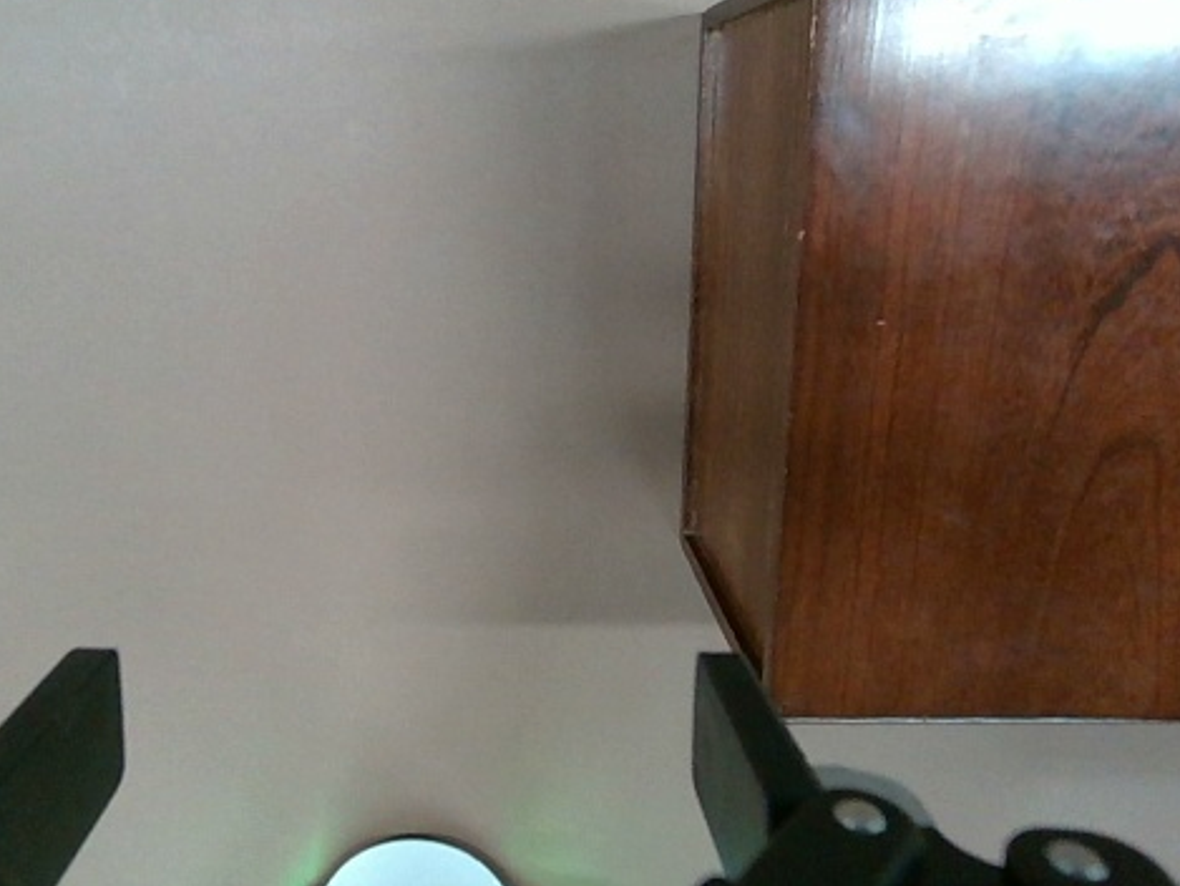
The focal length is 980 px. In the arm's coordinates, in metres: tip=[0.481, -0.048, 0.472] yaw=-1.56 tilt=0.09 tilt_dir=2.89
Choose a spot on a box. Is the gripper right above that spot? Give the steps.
Box: pixel (1015, 328)
Where the gripper would land: (469, 304)
Gap right in the picture: about 0.241 m
Gap up in the picture: about 0.014 m (measured in the arm's xy plane; from this camera angle, the point appears below the landing spot)
Picture right, in the arm's axes = (cos(yaw), sin(yaw)) = (cos(-1.56), sin(-1.56)) = (0.011, -1.000)
Picture up, in the arm's axes = (-sin(yaw), cos(yaw)) = (1.000, 0.011)
Move = gap right * picture right + gap up * picture up = 0.241 * (0.011, -1.000) + 0.014 * (1.000, 0.011) = (0.017, -0.241) m
New position = tip + move = (0.481, -0.048) + (0.017, -0.241) = (0.498, -0.289) m
Distance to move = sqrt(0.017^2 + (-0.241)^2) = 0.242 m
Lined up (within 0.02 m)? 0.242 >= 0.02, so no
